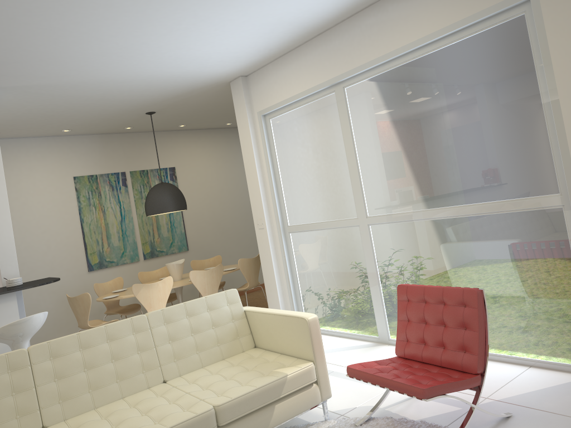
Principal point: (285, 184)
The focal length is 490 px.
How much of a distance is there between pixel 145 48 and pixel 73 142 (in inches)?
151

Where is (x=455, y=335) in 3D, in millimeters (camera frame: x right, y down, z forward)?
(1076, 950, 3117)

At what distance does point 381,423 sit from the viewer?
3233mm

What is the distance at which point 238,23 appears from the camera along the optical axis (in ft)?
14.4

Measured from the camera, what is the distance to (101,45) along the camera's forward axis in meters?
4.37

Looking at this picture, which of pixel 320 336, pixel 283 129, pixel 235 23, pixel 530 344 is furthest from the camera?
pixel 283 129

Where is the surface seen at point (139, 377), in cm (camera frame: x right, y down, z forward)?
(-100, 132, 338)

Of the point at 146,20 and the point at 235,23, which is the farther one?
the point at 235,23

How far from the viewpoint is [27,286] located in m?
4.36

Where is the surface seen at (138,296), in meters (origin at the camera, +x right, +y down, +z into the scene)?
(-1.78, 1.35, 5.97)

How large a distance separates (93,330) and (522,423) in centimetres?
278

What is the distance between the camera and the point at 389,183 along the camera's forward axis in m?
4.64

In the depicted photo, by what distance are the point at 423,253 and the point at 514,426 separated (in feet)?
5.61

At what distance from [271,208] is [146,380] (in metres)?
2.97

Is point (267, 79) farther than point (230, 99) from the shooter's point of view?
No

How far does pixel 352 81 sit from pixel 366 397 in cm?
286

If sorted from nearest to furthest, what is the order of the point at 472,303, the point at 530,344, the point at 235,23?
the point at 472,303, the point at 530,344, the point at 235,23

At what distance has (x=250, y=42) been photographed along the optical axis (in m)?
4.94

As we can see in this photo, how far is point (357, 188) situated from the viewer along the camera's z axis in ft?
16.3

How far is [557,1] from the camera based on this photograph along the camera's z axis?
3271mm

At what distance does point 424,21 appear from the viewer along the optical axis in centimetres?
408

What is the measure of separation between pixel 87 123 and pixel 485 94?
559 centimetres

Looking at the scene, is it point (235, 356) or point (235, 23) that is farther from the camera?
point (235, 23)
